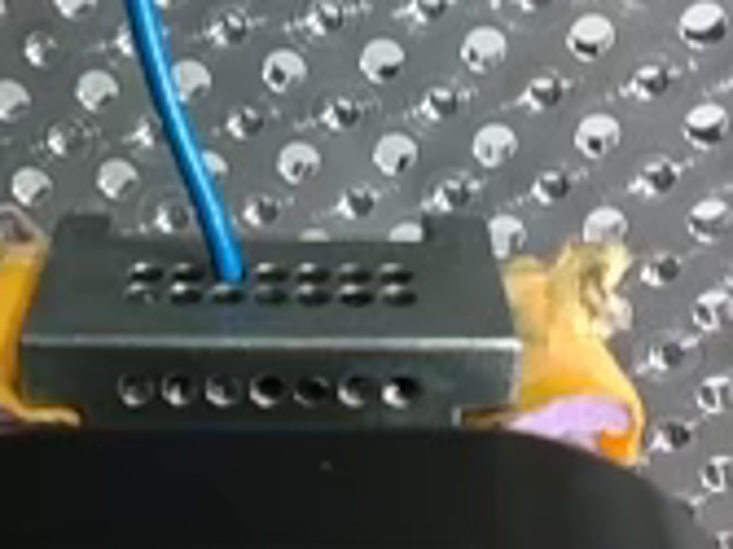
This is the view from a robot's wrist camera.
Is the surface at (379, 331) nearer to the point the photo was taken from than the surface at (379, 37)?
Yes
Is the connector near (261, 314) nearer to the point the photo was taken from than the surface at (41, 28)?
Yes
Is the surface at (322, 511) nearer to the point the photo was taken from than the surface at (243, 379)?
Yes
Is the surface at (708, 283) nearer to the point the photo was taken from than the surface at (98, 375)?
No
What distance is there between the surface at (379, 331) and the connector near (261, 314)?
It comes to 1.0 centimeters.
